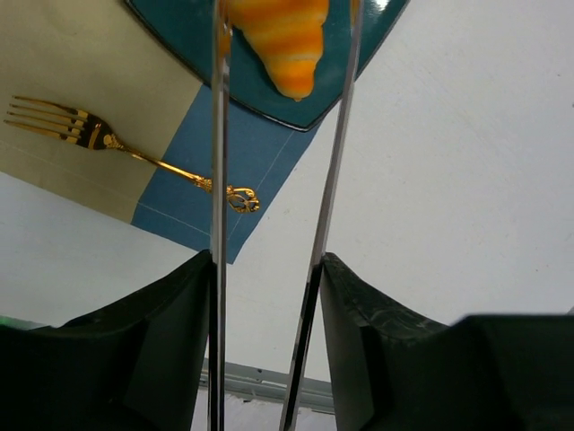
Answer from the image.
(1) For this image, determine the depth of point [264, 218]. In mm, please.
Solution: About 353 mm.
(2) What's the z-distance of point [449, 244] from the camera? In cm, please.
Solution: Roughly 46.1 cm from the viewpoint.
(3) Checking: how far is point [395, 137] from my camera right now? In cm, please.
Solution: 35.9 cm.
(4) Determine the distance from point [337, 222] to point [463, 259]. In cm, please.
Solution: approx 22.1 cm
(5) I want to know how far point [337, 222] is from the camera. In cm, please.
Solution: It's 38.5 cm away.
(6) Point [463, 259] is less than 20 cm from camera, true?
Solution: no
